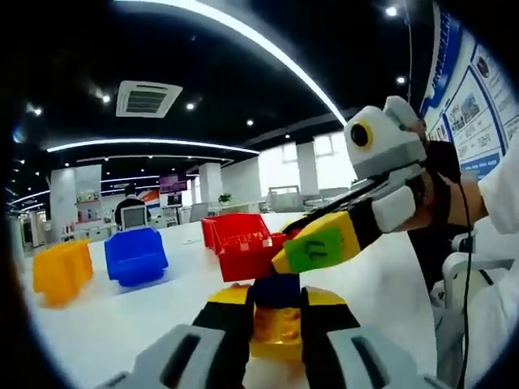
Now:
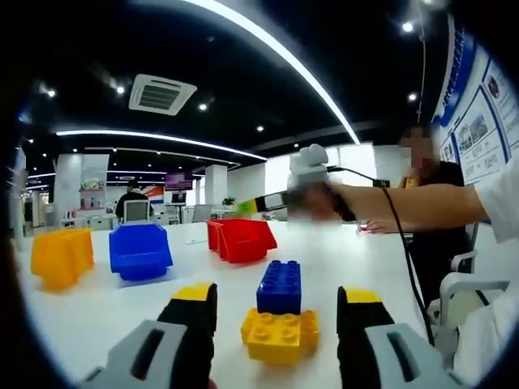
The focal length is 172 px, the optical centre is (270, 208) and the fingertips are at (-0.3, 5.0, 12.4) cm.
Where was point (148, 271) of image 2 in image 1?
[146, 274]
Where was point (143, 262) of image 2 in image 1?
[139, 267]
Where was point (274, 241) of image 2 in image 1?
[269, 233]
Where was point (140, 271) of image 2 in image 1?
[138, 275]
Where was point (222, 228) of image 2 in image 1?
[215, 225]
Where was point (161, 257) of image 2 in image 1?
[157, 259]
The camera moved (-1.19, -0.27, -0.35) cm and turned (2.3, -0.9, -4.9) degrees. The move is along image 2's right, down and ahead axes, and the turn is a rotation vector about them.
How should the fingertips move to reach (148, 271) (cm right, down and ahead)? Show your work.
Same point in image 1: (146, 274)
Lens distortion: too large to triangulate
Estimated depth ≈ 21.4 cm
Right of the camera ≈ -20.0 cm
Down from the camera ≈ 10.3 cm
Offset = (right, down, depth) − fingertips = (-20.0, 10.3, 21.4) − (-0.3, 5.0, 12.4) = (-19.7, 5.3, 9.0) cm
Is that point where the fingertips would close? no
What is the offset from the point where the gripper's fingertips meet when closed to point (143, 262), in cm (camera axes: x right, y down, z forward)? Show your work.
Same point in image 1: (139, 267)
Lens distortion: too large to triangulate
Estimated depth ≈ 20.5 cm
Right of the camera ≈ -20.2 cm
Down from the camera ≈ 8.7 cm
Offset = (right, down, depth) − fingertips = (-20.2, 8.7, 20.5) − (-0.3, 5.0, 12.4) = (-19.9, 3.7, 8.1) cm
Is that point where the fingertips would close? no
